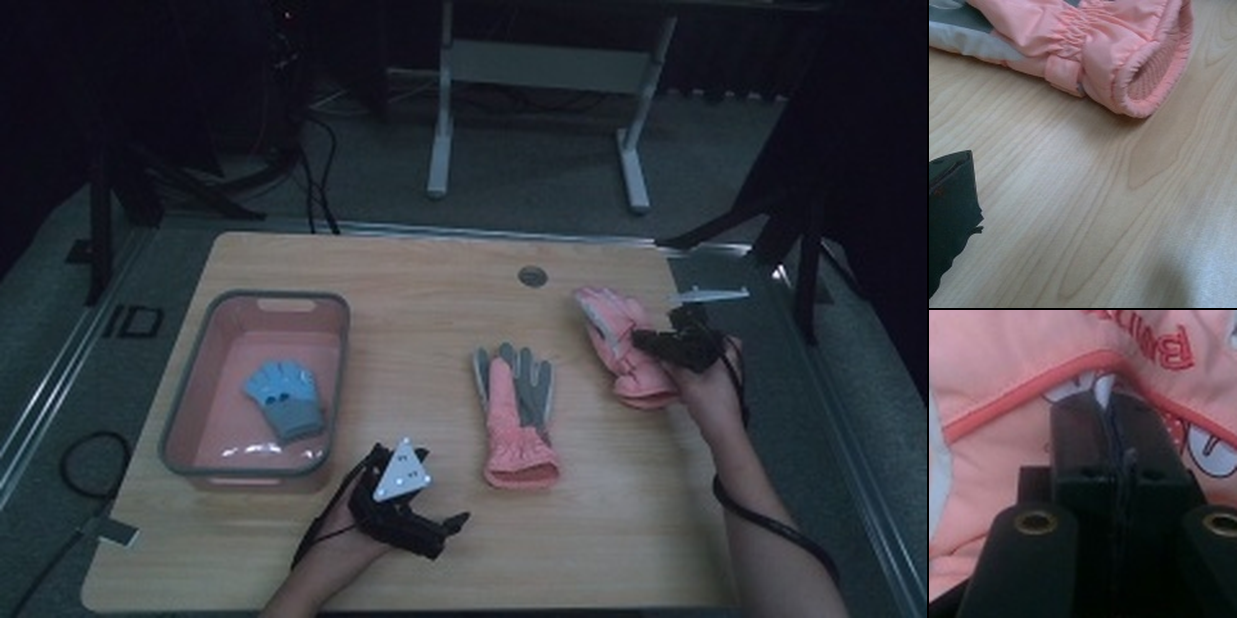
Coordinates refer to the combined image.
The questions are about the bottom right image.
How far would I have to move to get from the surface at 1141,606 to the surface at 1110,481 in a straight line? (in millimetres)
20 millimeters or so.
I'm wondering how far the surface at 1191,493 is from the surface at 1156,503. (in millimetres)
About 5 millimeters apart.
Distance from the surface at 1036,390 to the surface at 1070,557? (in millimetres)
Best guess: 45 millimeters.
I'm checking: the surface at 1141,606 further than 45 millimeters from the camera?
Yes.
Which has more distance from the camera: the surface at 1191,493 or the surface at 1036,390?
That's the surface at 1036,390.
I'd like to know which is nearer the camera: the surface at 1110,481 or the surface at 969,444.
The surface at 1110,481, it seems.
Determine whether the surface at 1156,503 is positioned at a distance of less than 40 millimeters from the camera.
No.
